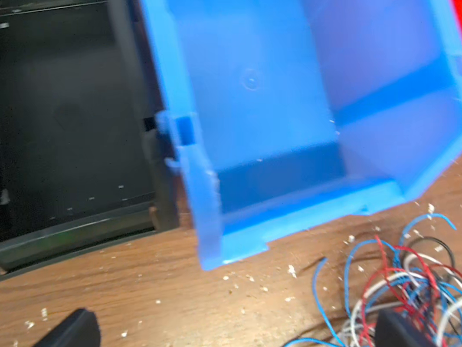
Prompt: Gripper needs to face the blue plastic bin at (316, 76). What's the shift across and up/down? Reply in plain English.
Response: To aim the arm at the blue plastic bin, jog it 0.075 meters to the right and 0.027 meters up.

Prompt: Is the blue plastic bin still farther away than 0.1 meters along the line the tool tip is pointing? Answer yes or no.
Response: Yes.

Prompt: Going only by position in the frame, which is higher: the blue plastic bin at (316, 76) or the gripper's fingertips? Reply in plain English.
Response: In the frame, the blue plastic bin at (316, 76) appears higher than the gripper's fingertips.

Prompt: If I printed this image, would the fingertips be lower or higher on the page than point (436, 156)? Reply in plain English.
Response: The fingertips are lower in the image.

